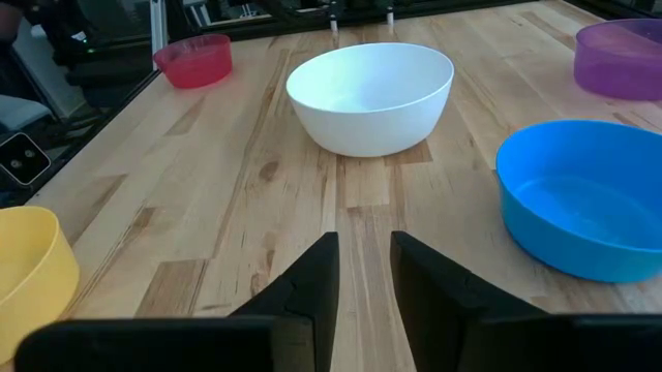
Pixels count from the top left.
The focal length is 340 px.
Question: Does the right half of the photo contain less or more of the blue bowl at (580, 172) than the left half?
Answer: more

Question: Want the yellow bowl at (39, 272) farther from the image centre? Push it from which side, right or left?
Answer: right

